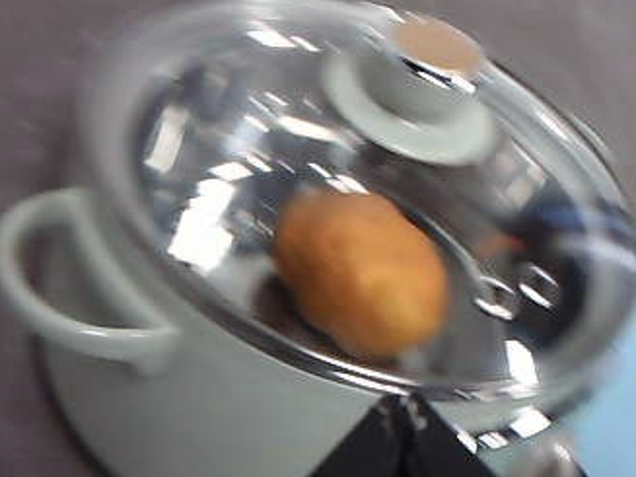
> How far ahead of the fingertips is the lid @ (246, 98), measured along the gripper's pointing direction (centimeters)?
30 cm
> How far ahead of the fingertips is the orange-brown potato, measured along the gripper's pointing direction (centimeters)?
22 cm
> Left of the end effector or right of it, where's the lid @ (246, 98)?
left
